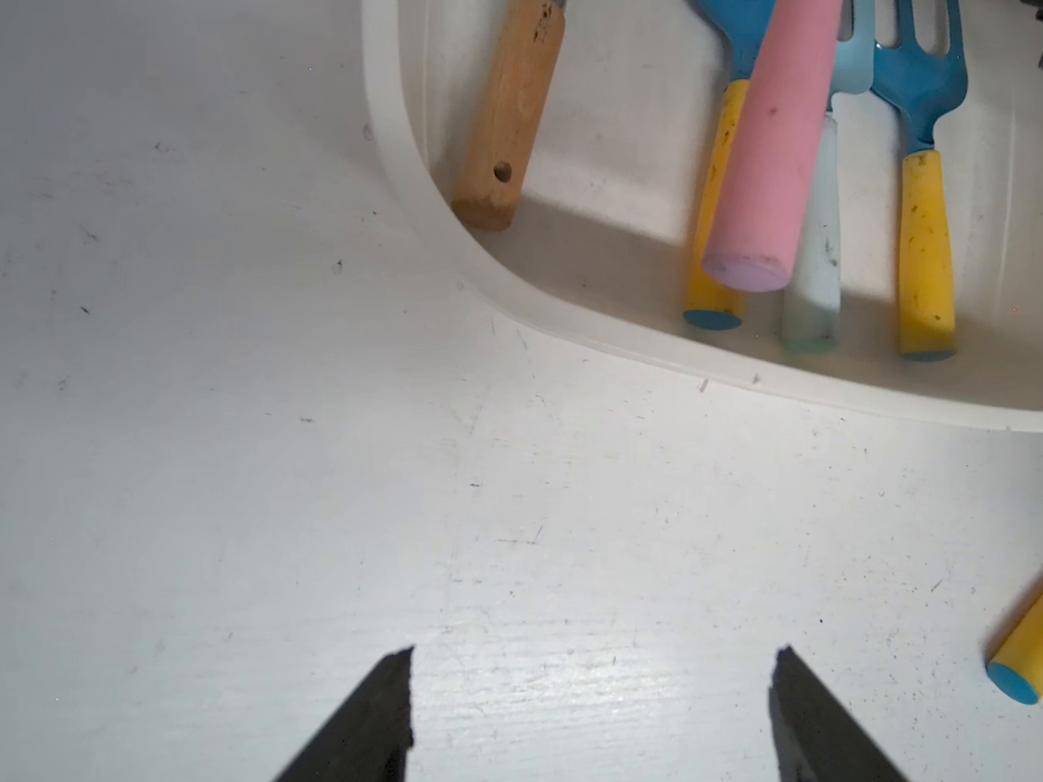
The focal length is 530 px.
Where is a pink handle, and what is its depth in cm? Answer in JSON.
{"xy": [770, 169], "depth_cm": 15.2}
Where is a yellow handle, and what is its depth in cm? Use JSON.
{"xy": [1033, 651], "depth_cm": 30.4}
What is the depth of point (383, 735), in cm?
8.2
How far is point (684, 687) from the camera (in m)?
0.24
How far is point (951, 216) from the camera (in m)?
0.31
